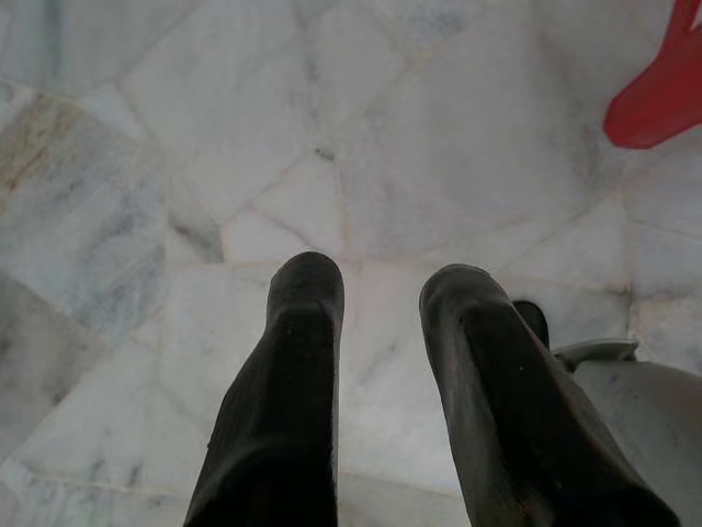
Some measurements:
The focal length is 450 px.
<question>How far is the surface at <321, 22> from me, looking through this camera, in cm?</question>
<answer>Roughly 64.4 centimetres from the viewpoint.</answer>
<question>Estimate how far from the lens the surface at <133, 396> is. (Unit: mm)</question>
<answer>The depth is 711 millimetres.</answer>
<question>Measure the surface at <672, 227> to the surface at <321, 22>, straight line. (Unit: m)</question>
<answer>Just about 0.561 metres.</answer>
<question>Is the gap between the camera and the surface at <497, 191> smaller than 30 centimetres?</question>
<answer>No</answer>
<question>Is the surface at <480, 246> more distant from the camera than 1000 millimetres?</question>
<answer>No</answer>
